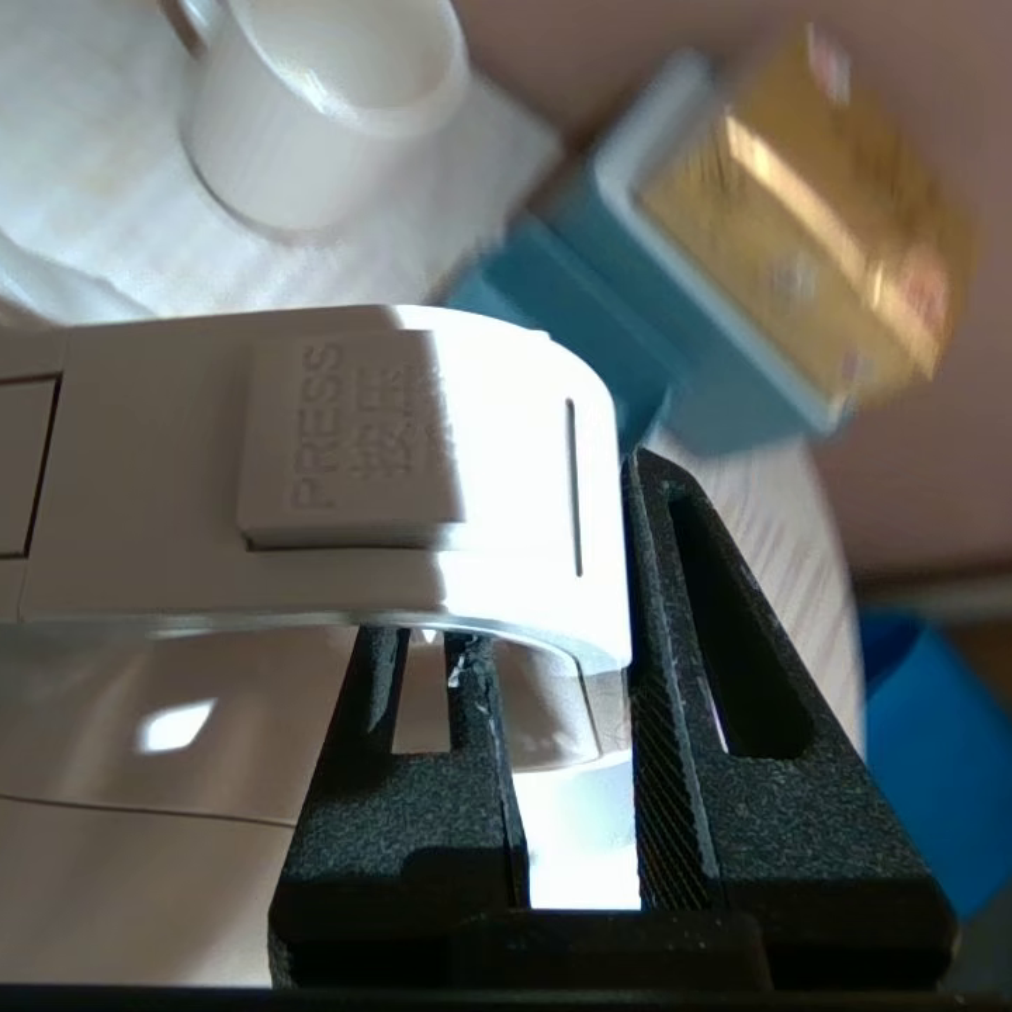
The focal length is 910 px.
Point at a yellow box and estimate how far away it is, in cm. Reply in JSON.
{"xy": [797, 198], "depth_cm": 35.7}
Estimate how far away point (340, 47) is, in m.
0.385
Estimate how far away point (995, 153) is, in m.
0.446
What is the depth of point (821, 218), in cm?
36.0
